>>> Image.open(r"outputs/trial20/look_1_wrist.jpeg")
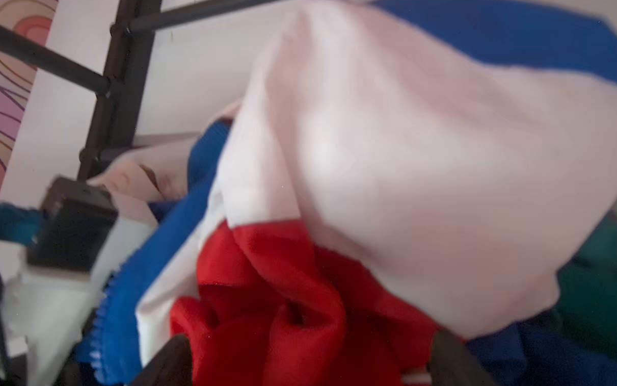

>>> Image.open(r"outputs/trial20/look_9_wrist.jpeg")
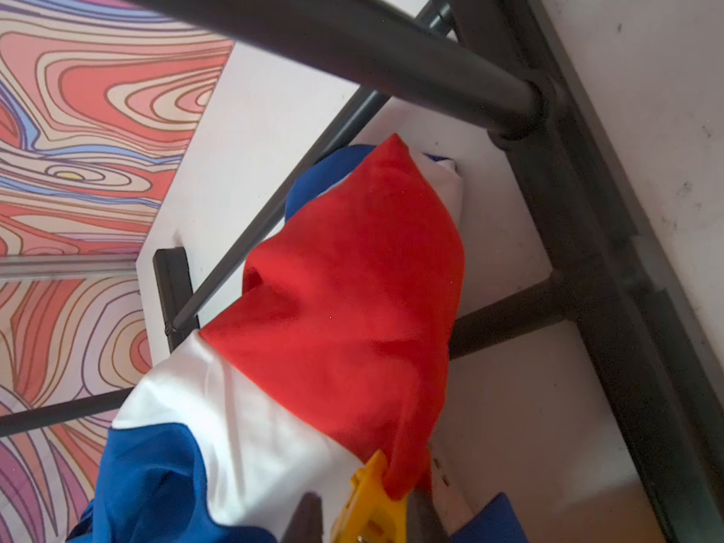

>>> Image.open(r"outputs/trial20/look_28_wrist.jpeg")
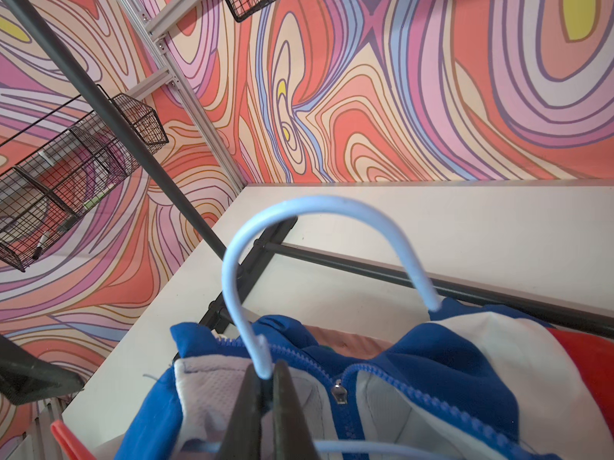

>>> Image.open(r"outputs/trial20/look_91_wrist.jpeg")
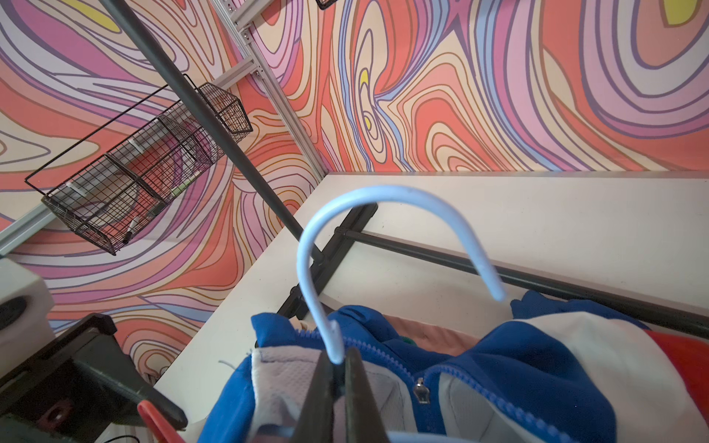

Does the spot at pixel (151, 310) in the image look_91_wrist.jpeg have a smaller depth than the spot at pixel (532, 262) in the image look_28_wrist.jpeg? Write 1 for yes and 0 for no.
0
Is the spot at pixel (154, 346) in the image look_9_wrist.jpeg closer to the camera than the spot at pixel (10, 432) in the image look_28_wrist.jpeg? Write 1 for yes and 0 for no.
0
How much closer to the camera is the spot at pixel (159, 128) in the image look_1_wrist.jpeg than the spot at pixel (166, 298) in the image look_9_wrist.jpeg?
7.9 in
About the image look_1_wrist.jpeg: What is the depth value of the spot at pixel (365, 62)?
around 3.9 in
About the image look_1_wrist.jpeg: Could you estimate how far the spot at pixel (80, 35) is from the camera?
around 20.8 in
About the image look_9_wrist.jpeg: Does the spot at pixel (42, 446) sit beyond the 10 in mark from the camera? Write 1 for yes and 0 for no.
1
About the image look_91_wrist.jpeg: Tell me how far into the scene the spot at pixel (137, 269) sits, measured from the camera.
around 22.8 in
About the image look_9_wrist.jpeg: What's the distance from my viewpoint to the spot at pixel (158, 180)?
around 28.2 in
